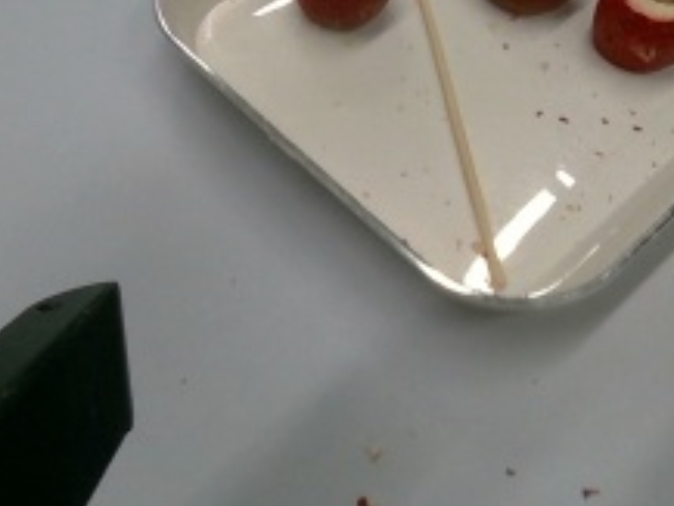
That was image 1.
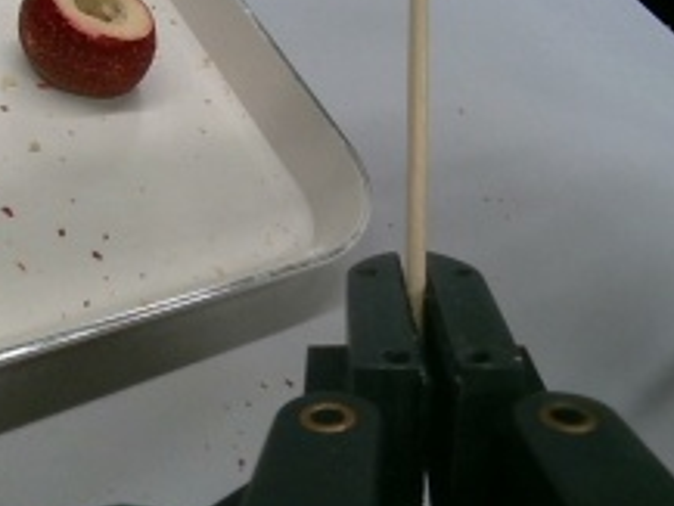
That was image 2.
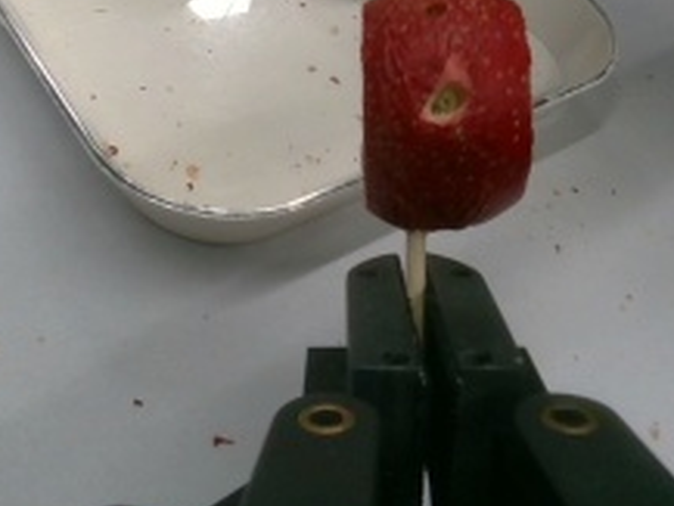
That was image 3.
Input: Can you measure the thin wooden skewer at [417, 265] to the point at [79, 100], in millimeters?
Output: around 103 millimetres
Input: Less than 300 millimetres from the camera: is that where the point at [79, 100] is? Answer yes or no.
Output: yes
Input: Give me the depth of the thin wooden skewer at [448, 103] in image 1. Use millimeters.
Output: around 187 millimetres
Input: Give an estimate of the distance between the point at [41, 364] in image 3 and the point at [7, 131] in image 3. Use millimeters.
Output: around 59 millimetres
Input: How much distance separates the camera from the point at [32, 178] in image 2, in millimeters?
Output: around 148 millimetres
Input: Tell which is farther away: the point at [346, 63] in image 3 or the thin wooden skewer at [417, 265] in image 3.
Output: the point at [346, 63] in image 3
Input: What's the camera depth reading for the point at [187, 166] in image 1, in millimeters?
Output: around 183 millimetres
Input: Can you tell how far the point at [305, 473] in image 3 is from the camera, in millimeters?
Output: around 61 millimetres
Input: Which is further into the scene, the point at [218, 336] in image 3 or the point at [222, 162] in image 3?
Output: the point at [222, 162] in image 3
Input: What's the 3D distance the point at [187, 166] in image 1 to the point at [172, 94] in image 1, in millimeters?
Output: around 27 millimetres
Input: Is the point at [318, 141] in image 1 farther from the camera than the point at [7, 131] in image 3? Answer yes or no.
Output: yes
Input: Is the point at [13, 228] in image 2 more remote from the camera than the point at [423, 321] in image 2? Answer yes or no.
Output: yes
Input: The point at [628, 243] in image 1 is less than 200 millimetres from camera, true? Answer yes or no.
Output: yes
